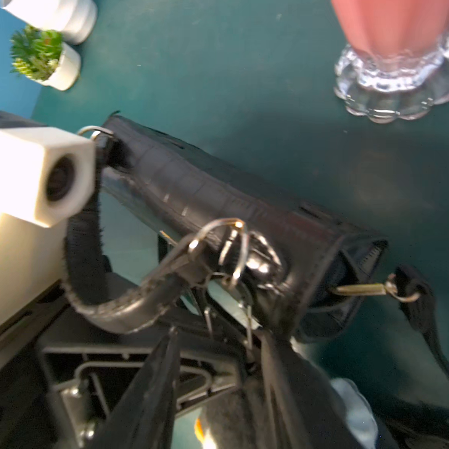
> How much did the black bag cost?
The photo doesn't show what the bag cost, so I can't tell.
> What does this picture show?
A gripper is at a shiny black bag with a strap and metal rings on a table, with a glass holding something pink and a small potted plant nearby.
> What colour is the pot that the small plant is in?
The pot is white.
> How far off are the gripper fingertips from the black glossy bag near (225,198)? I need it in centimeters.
The black glossy bag near (225,198) is 6.9 centimeters away.
